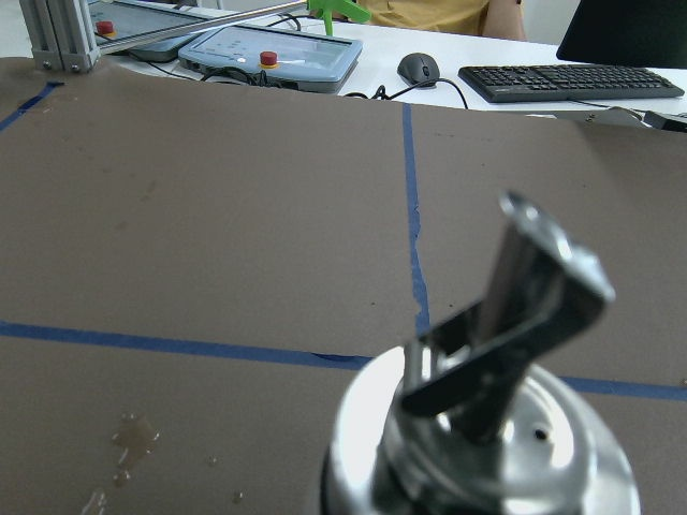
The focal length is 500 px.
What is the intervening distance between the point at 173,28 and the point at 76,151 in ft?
1.775

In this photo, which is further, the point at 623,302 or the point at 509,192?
the point at 509,192

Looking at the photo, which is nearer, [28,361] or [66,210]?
[28,361]

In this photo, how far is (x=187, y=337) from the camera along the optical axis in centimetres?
30.6

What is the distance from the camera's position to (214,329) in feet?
1.023

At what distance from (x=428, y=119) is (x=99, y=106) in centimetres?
36.4

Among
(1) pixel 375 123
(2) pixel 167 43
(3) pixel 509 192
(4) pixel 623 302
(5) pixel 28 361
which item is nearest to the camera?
(5) pixel 28 361

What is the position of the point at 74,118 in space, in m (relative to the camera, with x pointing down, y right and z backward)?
(-0.140, -0.275, -0.505)

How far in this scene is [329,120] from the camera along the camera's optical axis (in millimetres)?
554

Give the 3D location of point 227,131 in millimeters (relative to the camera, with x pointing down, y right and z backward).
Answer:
(-129, -122, -512)

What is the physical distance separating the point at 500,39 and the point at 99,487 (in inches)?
49.56

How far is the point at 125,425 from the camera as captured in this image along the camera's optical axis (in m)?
0.258

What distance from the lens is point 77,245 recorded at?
36.1cm

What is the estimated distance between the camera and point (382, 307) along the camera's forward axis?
13.41 inches

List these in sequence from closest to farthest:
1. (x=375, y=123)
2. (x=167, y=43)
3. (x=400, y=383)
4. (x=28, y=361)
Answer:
(x=400, y=383), (x=28, y=361), (x=375, y=123), (x=167, y=43)

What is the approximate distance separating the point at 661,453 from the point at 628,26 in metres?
0.592

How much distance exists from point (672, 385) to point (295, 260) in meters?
0.262

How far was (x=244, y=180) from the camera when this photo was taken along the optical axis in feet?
1.461

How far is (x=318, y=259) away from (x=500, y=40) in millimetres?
1059

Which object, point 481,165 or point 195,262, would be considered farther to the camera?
point 481,165

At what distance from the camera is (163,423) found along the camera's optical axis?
0.858 ft

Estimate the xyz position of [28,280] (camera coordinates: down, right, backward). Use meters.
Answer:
(0.016, -0.210, -0.329)

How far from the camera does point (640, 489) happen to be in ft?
0.842
